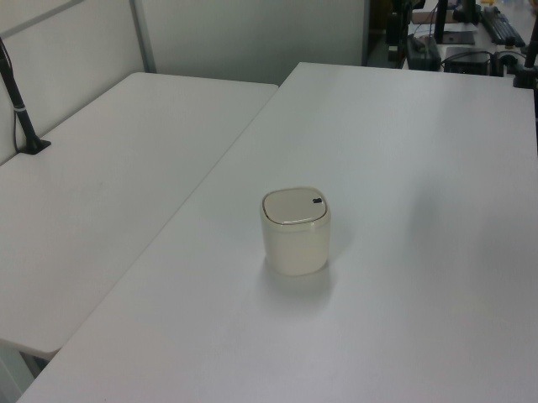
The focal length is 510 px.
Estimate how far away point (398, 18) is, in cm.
97.5
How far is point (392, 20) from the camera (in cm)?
98.1
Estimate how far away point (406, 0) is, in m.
0.982
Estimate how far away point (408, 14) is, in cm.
101.0
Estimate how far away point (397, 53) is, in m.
1.039
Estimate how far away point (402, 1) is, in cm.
98.3
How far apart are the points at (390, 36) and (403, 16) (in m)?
0.046
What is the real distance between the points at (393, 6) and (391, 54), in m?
0.091
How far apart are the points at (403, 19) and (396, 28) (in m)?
0.043
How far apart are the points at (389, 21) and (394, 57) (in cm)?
8.1
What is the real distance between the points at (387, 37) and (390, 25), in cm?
2.3
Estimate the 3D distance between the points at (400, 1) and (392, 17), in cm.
3.7
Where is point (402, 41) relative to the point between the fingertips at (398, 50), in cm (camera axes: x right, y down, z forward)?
1.6, -2.8, 2.8
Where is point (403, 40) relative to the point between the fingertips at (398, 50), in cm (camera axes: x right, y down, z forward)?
1.9, -2.9, 2.5
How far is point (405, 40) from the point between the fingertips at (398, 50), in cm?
4.4
